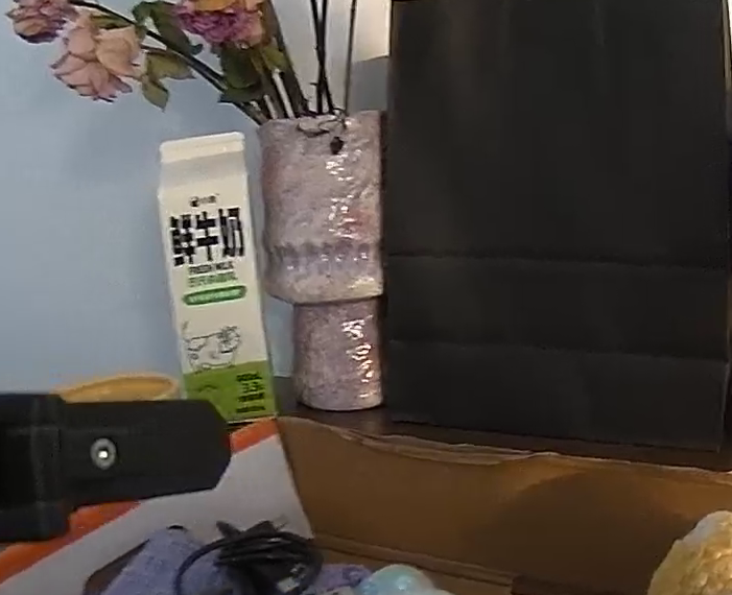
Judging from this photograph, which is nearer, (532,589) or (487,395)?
(532,589)

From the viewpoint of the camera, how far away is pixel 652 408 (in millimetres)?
495

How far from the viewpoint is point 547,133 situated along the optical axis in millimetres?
515

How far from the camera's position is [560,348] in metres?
0.526

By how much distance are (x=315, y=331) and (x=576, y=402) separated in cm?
22.2

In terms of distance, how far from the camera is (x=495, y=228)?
0.543 metres

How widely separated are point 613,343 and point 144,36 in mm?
435

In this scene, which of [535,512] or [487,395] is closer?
[535,512]

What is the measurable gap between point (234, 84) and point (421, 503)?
404 millimetres

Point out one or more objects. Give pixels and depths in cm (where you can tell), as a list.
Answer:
- black cable (282, 579)
- open cardboard box (606, 506): 30.8 cm

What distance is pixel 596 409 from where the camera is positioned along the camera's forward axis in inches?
20.33

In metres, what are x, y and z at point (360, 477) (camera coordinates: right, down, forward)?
(-0.003, 0.087, 0.374)

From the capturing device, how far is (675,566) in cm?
21.4

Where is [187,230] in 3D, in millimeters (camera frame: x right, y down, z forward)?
(-140, -55, 598)

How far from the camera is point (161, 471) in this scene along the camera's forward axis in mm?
141

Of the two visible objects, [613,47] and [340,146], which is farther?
[340,146]

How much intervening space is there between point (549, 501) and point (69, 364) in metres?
0.817

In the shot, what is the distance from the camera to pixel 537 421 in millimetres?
540
